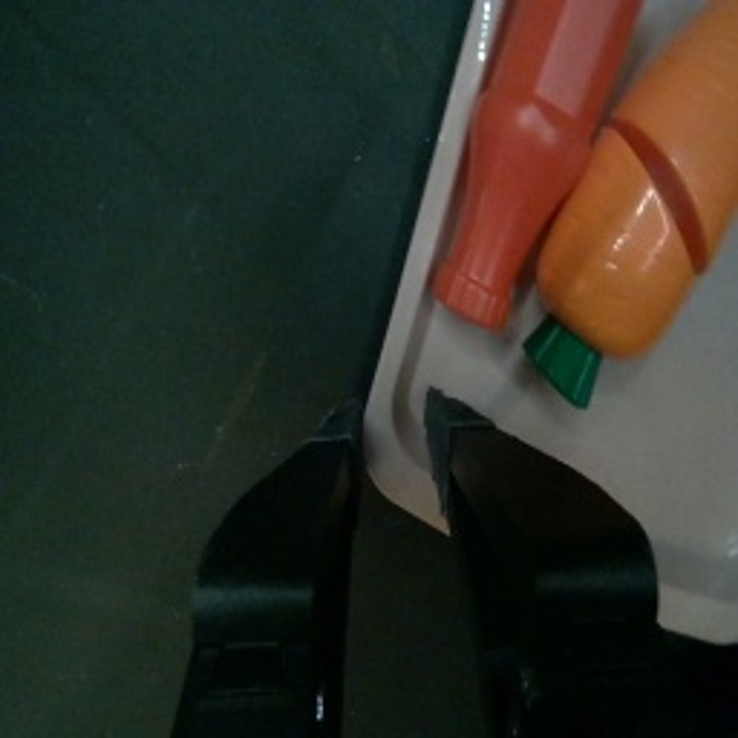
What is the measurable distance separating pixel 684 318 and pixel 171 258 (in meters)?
0.16

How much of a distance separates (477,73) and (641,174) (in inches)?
1.80

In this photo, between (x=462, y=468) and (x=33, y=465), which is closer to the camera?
(x=462, y=468)

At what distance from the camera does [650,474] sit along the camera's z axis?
144 millimetres

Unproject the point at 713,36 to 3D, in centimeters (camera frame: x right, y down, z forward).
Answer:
(7.7, -5.6, 10.2)

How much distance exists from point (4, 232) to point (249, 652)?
134 mm

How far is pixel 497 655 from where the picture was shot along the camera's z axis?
0.10 metres

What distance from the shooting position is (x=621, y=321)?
11.3 cm

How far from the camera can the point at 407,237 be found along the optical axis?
5.34 inches

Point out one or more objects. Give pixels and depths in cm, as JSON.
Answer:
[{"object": "red bottle-shaped toy", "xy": [534, 145], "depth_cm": 10.9}, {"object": "orange carrot toy", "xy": [650, 203], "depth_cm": 10.6}, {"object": "desk", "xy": [174, 260], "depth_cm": 13.9}, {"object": "plate", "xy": [664, 462], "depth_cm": 14.4}]

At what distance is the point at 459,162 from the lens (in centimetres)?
12.5

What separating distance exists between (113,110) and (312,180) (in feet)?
0.20

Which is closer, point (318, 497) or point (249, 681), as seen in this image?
point (249, 681)

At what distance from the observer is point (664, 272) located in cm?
10.8

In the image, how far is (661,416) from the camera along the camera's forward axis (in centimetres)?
14.1

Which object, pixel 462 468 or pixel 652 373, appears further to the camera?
pixel 652 373

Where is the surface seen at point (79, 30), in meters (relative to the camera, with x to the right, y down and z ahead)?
(-0.083, -0.072, 0.128)

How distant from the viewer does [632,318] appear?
112 mm
